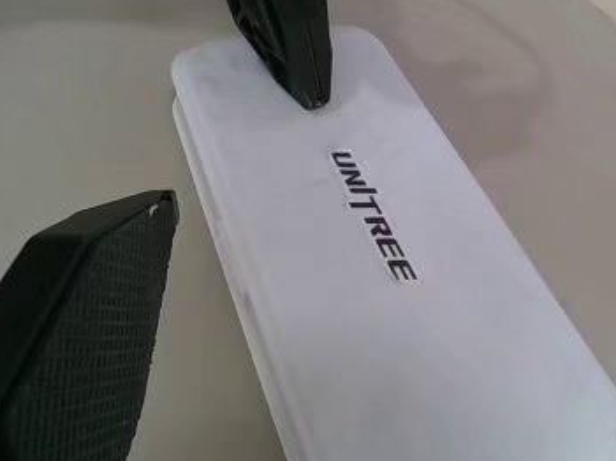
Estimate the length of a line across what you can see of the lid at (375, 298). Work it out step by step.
True size ≈ 8.9 cm
Endpoints: (249, 342), (520, 248)
Apparent size = √((520 - 249)² + (342 - 248)²) = 287 px
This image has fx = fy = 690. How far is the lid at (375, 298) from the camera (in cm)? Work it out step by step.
Distance from the camera = focal length · true size / apparent size = 690 · 8.9 / 287 = 21.4 cm
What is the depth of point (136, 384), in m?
0.09
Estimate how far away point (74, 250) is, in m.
0.07
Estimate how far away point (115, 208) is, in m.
0.09
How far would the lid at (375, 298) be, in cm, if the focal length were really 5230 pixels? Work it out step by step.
Distance from the camera = focal length · true size / apparent size = 5230 · 8.9 / 287 = 162.2 cm
